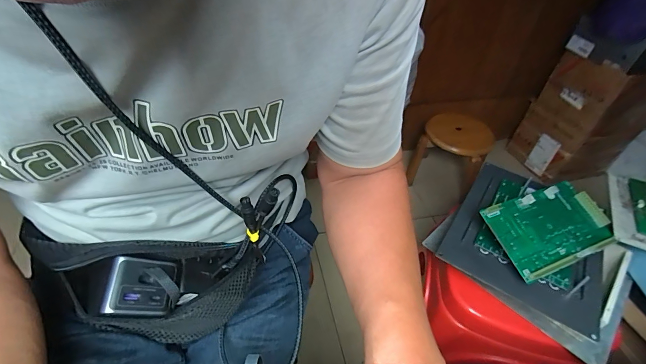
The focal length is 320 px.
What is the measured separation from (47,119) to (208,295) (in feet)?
0.663

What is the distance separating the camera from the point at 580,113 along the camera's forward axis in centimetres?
122.2

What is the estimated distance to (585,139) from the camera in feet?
4.117

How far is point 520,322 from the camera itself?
516 mm

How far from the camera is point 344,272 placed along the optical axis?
295mm

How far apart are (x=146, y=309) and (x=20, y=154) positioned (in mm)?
147

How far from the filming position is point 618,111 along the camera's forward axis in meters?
1.179

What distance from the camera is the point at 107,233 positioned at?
28.2cm

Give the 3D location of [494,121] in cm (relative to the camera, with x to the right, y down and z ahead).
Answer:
(80.2, -28.5, 151.0)

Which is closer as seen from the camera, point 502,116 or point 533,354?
point 533,354

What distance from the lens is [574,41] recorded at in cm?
117.0

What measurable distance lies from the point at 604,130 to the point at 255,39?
1.544m

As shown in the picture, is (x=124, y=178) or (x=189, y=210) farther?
(x=189, y=210)

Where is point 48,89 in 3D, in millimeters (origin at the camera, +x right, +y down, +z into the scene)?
(-151, -51, 177)

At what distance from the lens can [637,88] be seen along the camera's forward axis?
1105mm

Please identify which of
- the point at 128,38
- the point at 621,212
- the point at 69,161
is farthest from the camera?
the point at 621,212

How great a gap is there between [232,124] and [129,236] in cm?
14.7

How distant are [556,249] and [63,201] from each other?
24.32 inches

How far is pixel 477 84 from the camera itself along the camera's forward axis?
151.2 cm

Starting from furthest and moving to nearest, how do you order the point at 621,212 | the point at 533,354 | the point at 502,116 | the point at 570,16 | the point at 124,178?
the point at 502,116, the point at 570,16, the point at 621,212, the point at 533,354, the point at 124,178

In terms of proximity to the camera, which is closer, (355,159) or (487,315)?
(355,159)

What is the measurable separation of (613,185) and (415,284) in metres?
0.617

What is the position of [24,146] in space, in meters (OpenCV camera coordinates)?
(-0.185, -0.022, 0.199)
